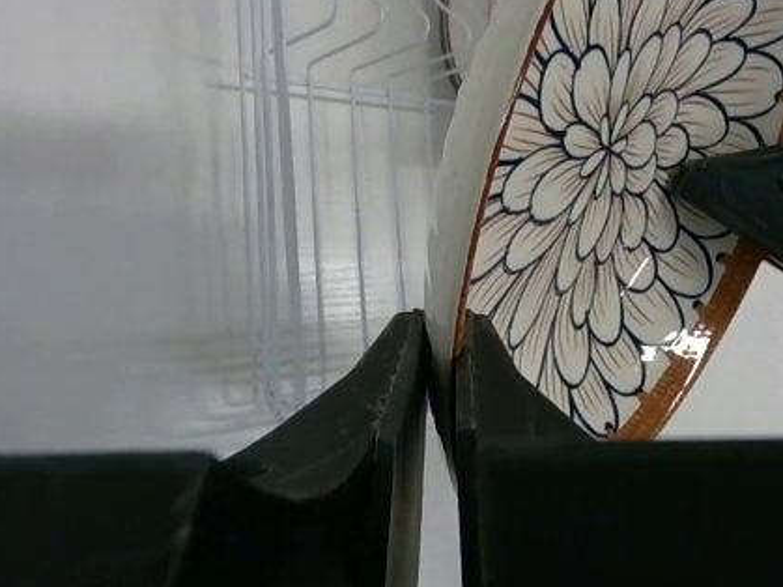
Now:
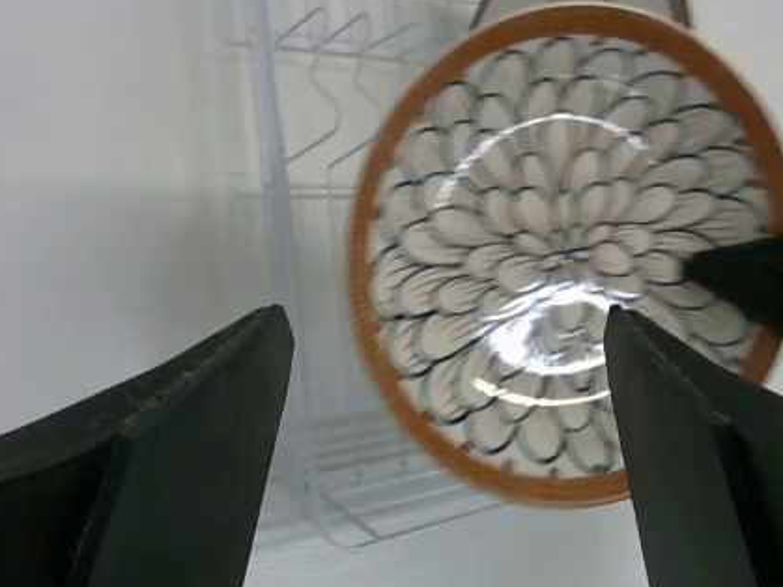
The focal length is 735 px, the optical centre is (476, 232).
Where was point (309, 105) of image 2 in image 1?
out of view
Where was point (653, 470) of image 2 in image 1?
on the gripper
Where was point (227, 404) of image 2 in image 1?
on the gripper
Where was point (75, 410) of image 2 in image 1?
on the gripper
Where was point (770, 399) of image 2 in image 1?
on the gripper
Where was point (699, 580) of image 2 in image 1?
on the gripper
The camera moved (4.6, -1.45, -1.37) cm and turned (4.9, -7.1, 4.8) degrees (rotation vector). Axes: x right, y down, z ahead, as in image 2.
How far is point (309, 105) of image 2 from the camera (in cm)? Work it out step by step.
Same point in image 1: out of view, so can't triangulate
Depth: about 51.9 cm
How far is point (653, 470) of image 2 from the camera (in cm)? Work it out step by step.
Same point in image 1: it moves with the camera, so can't triangulate
Depth: about 11.0 cm
